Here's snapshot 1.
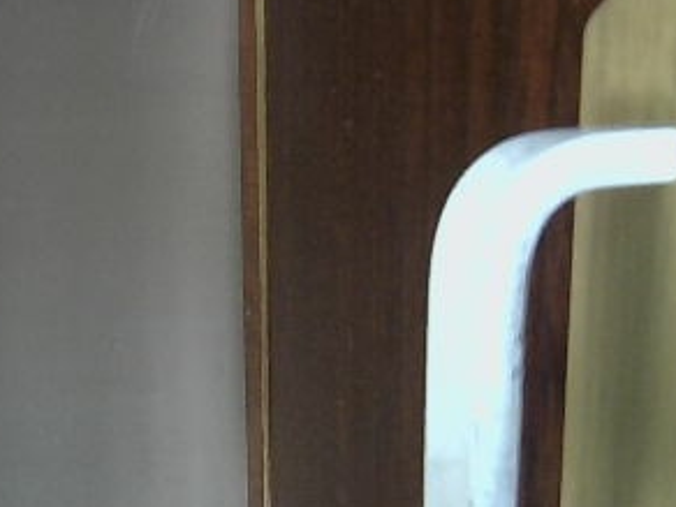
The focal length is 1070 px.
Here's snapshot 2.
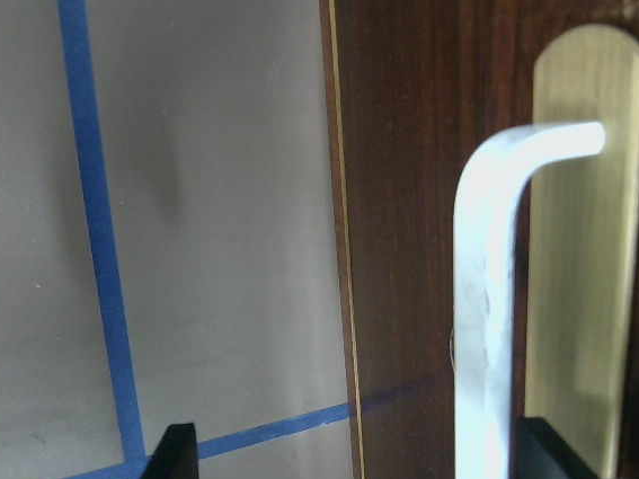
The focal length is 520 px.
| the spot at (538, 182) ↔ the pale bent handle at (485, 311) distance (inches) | 1.6 |
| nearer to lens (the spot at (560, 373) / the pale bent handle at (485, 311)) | pale bent handle at (485, 311) |
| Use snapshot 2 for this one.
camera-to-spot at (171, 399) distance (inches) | 10.1 |
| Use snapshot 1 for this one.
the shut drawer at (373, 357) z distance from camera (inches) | 9.4 |
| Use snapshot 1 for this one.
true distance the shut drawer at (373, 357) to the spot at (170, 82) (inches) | 3.8 |
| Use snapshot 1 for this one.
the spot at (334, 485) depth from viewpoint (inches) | 10.3 |
